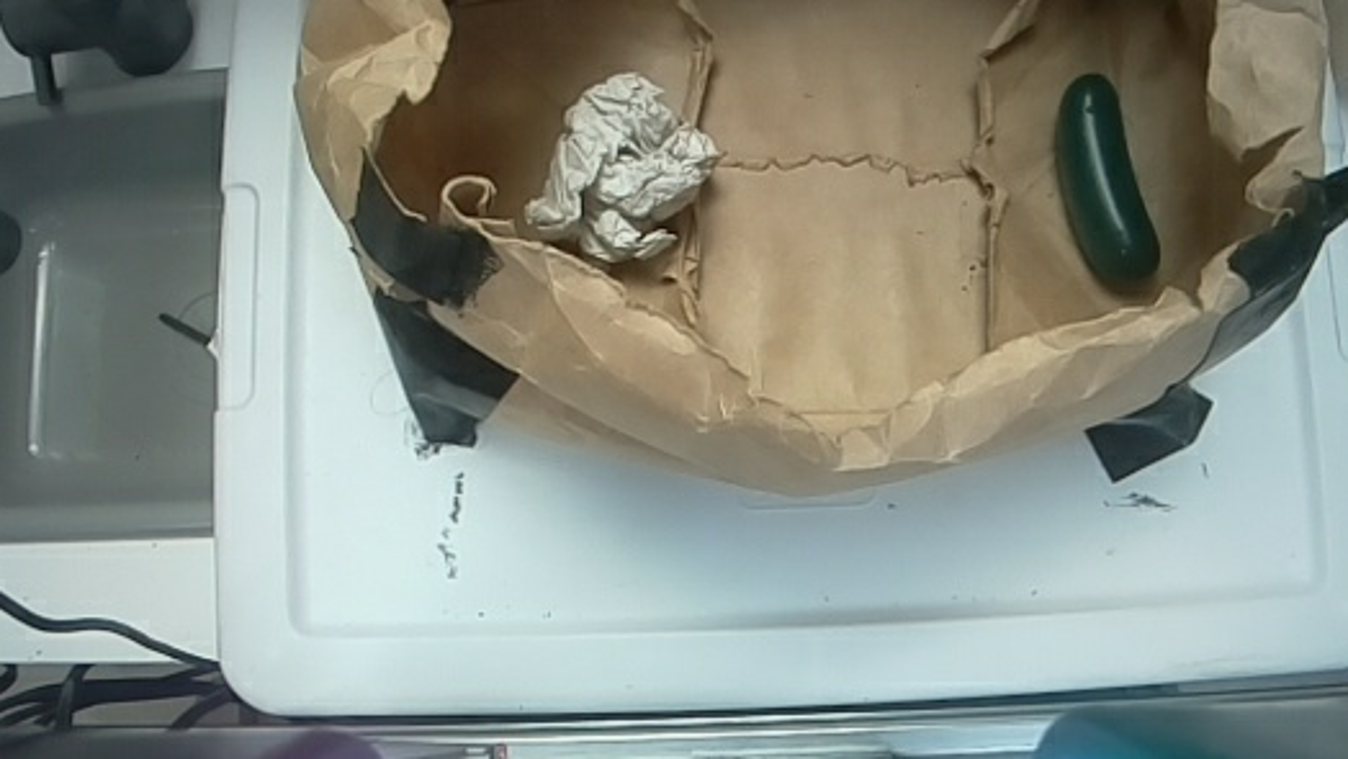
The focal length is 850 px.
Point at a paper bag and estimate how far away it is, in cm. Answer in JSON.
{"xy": [875, 307], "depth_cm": 29.0}
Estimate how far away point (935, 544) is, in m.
0.282
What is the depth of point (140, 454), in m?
0.366
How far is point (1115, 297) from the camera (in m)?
0.284
